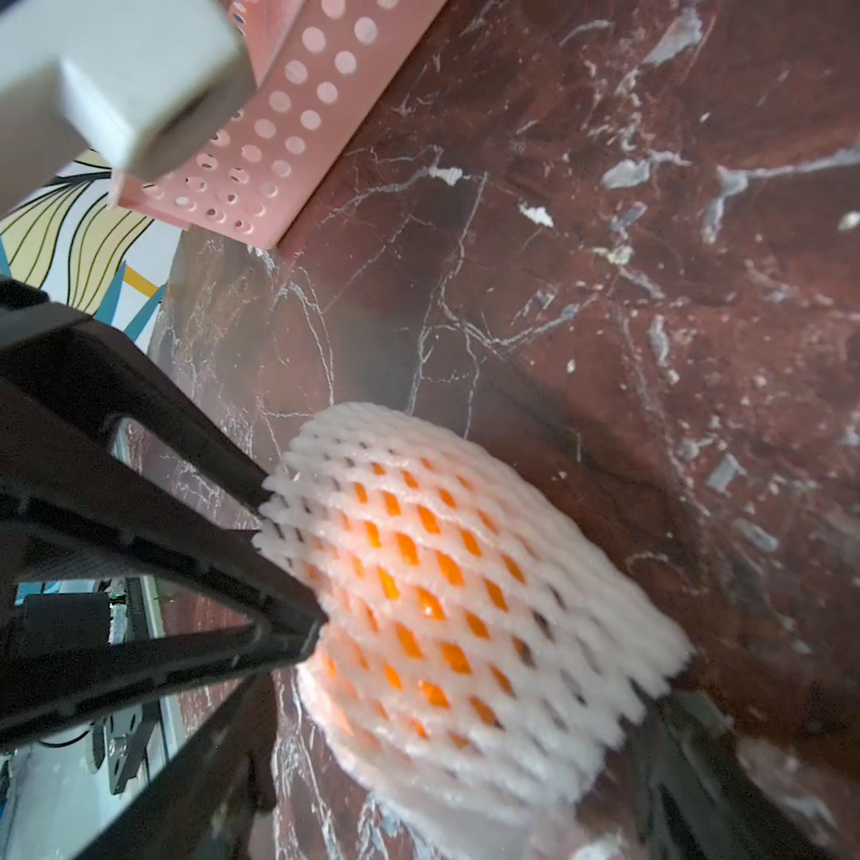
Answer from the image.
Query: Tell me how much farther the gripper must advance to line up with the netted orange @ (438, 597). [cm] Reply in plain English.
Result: Moving straight along its axis, the tool tip reaches the level of the netted orange @ (438, 597) after 0.9cm.
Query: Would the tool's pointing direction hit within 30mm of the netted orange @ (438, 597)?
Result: Yes
